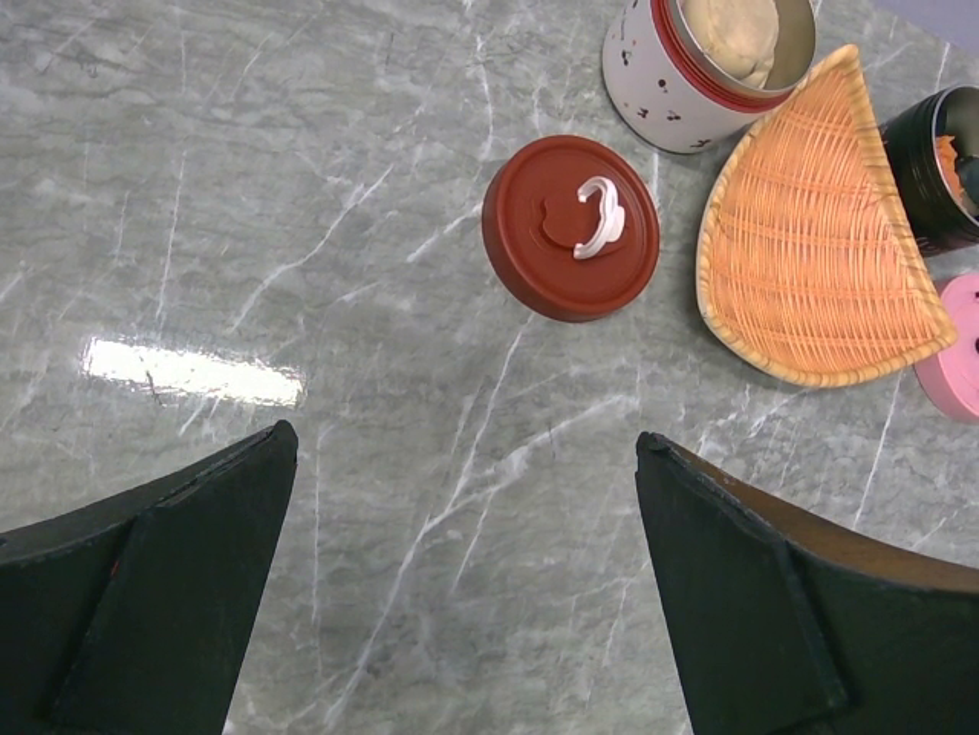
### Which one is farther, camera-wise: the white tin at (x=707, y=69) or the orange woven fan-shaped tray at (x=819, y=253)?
I'd go with the orange woven fan-shaped tray.

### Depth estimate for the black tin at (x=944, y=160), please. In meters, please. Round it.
It's about 0.43 m away.

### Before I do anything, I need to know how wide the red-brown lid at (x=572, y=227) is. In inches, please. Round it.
Just about 4 in.

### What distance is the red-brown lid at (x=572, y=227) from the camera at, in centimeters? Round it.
36 cm from the camera.

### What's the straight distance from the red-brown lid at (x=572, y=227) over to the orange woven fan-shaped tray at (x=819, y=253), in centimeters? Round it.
That's roughly 21 cm.

